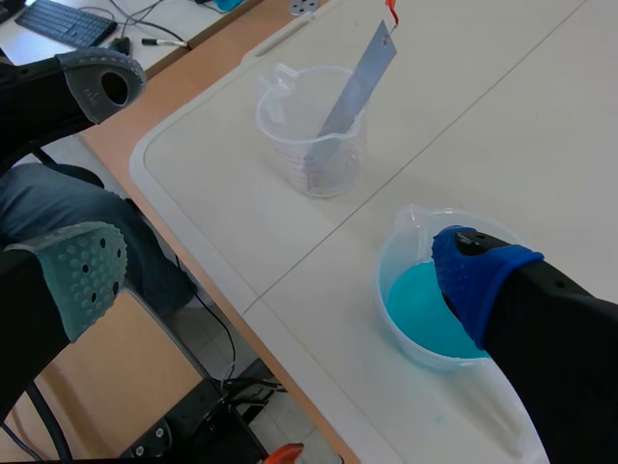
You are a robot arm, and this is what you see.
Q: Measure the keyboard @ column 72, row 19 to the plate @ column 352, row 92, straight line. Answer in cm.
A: Straight line: 116.7cm.
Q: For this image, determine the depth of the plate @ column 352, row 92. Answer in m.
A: 0.299m.
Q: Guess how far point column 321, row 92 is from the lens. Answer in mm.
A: 343mm or so.
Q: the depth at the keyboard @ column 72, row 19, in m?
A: 1.069m from the camera.
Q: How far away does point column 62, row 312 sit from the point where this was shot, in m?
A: Maybe 0.088m.
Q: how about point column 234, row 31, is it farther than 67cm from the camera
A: yes
